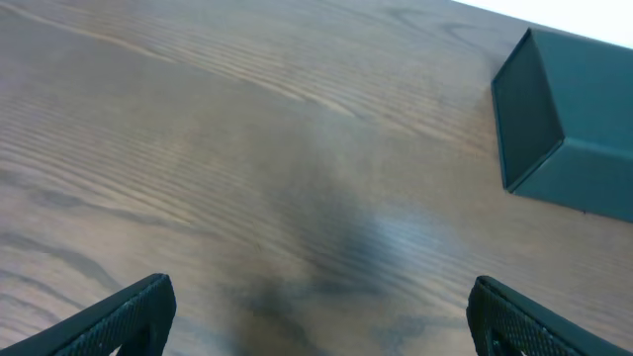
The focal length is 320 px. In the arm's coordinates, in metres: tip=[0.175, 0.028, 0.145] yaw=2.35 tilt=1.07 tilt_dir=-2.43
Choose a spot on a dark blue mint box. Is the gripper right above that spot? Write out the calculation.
Dark blue mint box: pixel (564, 79)
Spot straight below the gripper: (287, 354)
Gap right in the image ≈ 0.246 m
Gap up in the image ≈ 0.229 m
Image right, in the arm's axes = (cos(yaw), sin(yaw)) = (cos(2.35), sin(2.35)) = (-0.703, 0.711)
Image up, in the arm's axes = (-sin(yaw), cos(yaw)) = (-0.711, -0.703)
Move = gap right × image right + gap up × image up = 0.246 × (-0.703, 0.711) + 0.229 × (-0.711, -0.703) = (-0.336, 0.014) m
New position = tip + move = (0.175, 0.028) + (-0.336, 0.014) = (-0.161, 0.042) m
Distance to move = √((-0.336)² + 0.014²) = 0.336 m
Lined up (within 0.02 m)? 0.336 ≥ 0.02, so no
